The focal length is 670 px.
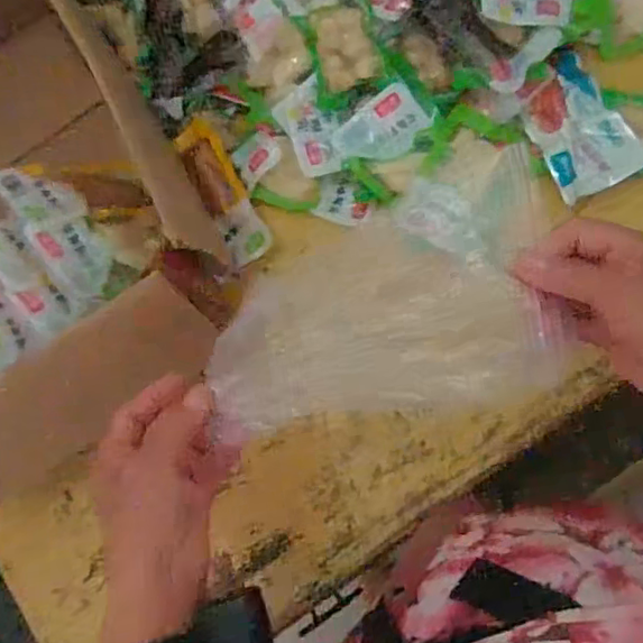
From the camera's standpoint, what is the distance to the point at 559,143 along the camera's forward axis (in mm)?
588

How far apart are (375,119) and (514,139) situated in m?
0.127

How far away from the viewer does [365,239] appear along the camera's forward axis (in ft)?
1.997

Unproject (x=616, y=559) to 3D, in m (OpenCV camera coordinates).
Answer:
(0.176, 0.142, 0.389)

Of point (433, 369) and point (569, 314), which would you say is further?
point (433, 369)

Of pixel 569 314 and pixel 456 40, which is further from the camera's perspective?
pixel 456 40

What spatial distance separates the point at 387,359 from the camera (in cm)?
59.1

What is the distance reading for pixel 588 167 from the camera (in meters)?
0.580

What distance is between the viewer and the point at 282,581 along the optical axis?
567 millimetres

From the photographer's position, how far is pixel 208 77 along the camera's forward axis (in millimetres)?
618

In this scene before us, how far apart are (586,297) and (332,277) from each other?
268 mm

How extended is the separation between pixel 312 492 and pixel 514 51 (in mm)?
413

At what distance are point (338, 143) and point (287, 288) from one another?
139 mm

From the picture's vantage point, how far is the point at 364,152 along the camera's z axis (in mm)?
605

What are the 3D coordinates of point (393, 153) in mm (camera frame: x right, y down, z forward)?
(65, -149, 598)

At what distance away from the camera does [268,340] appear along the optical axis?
60.5 cm

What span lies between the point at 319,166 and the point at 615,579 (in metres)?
0.411

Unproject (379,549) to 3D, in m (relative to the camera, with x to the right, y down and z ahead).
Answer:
(0.050, 0.193, 0.563)

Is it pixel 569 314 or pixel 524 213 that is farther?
pixel 524 213

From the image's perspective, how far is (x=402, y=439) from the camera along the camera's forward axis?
0.577 m

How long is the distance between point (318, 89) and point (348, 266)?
160 millimetres
